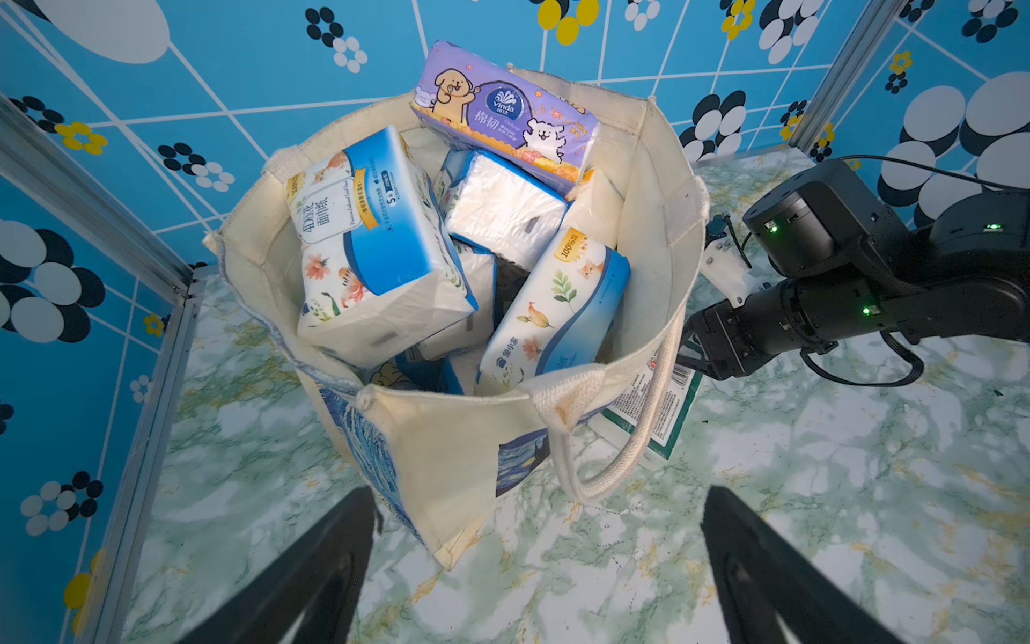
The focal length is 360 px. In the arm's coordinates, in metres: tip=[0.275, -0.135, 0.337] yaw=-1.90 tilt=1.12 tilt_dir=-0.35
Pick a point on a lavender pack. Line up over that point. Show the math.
Lavender pack: pixel (501, 112)
Where the gripper would land: (520, 573)
Offset right in the image ≈ -0.022 m
Offset up in the image ≈ 0.250 m
Image right, in the arm's axes = (cos(yaw), sin(yaw)) = (cos(-1.90), sin(-1.90)) = (-0.323, -0.946)
Image up, in the arm's axes = (-sin(yaw), cos(yaw)) = (0.946, -0.323)
Move = offset right × image right + offset up × image up = -0.022 × (-0.323, -0.946) + 0.250 × (0.946, -0.323) = (0.244, -0.060) m
Target = tip + move = (0.275, -0.135) + (0.244, -0.060) = (0.519, -0.195) m
Length of the move = √(0.244² + (-0.060)²) = 0.251 m
Already lined up (within 0.02 m)? 0.251 ≥ 0.02, so no
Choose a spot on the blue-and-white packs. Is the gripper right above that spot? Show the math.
Blue-and-white packs: pixel (552, 313)
Where the gripper would land: (520, 573)
Offset right in the image ≈ 0.018 m
Offset up in the image ≈ 0.131 m
Image right, in the arm's axes = (cos(yaw), sin(yaw)) = (cos(-1.90), sin(-1.90)) = (-0.323, -0.946)
Image up, in the arm's axes = (-sin(yaw), cos(yaw)) = (0.946, -0.323)
Move = offset right × image right + offset up × image up = 0.018 × (-0.323, -0.946) + 0.131 × (0.946, -0.323) = (0.118, -0.059) m
Target = tip + move = (0.275, -0.135) + (0.118, -0.059) = (0.393, -0.194) m
Length of the move = √(0.118² + (-0.059)²) = 0.132 m
Lined up (within 0.02 m)? 0.132 ≥ 0.02, so no
